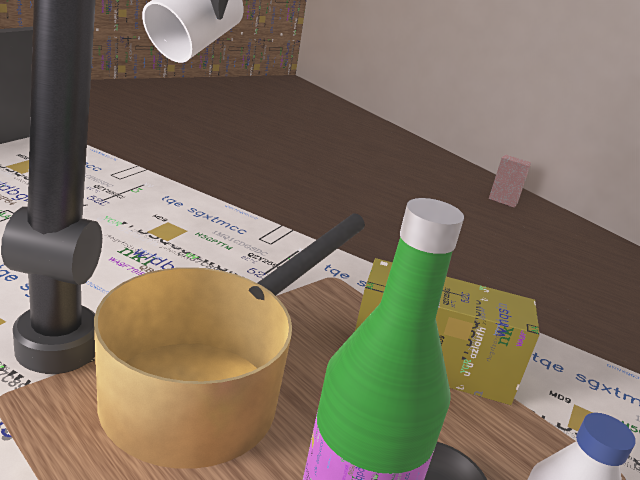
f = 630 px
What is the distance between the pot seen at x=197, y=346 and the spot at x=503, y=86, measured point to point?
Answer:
270.6cm.
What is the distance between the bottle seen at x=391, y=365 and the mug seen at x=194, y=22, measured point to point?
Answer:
56.1cm.
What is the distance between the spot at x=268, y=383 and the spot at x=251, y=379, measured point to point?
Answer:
2.8cm.
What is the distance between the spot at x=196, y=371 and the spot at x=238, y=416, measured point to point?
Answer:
12.4cm.
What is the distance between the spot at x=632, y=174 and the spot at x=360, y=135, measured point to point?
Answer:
133.3cm.
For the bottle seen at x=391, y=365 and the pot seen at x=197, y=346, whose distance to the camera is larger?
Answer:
The pot.
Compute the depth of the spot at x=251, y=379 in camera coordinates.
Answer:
50.5cm.
